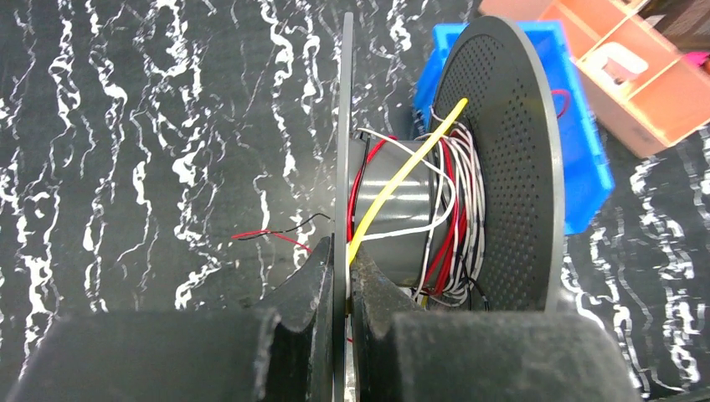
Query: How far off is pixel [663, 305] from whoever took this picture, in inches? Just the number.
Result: 18
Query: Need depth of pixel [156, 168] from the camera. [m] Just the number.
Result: 0.43
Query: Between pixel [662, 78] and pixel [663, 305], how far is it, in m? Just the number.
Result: 0.30
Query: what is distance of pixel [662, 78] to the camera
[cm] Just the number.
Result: 47
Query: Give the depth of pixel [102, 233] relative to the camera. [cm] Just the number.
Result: 41
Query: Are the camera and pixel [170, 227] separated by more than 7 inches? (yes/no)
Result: yes
